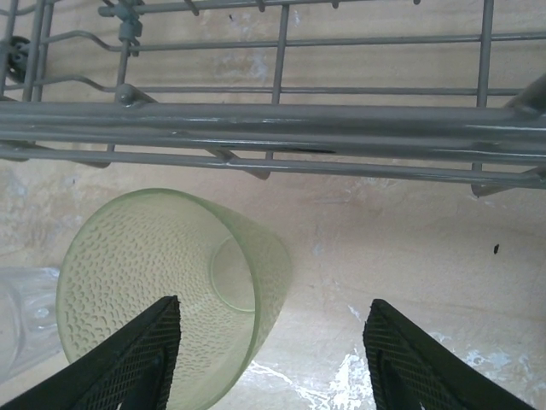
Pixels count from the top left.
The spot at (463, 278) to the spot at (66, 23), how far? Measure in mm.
~354 millimeters
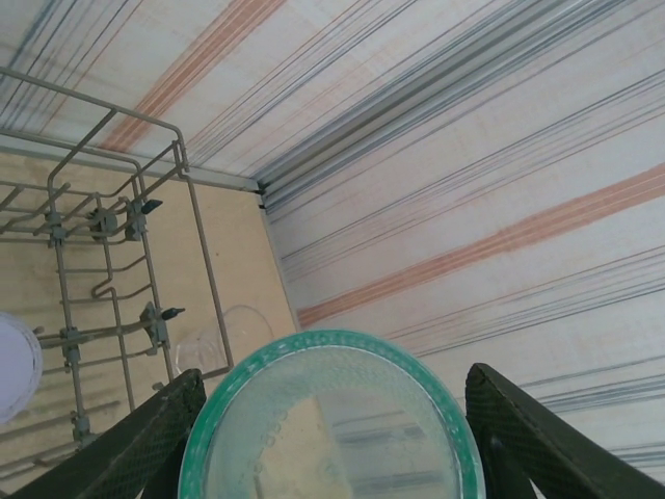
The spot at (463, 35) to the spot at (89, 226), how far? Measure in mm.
~516 millimeters
